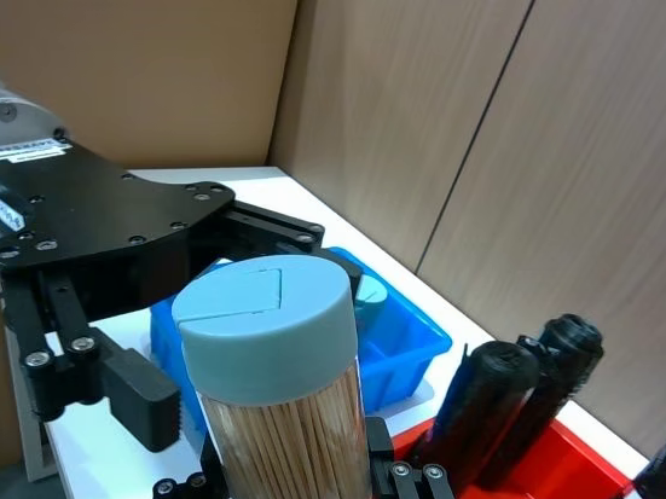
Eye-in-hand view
**For my lab report, what is the width of the grey-blue lid seen at (265, 323) (cm)?**
~4.3 cm

**What's nearer the camera in this picture, the blue box seen at (399, 343) or the grey-blue lid seen at (265, 323)?**
the grey-blue lid

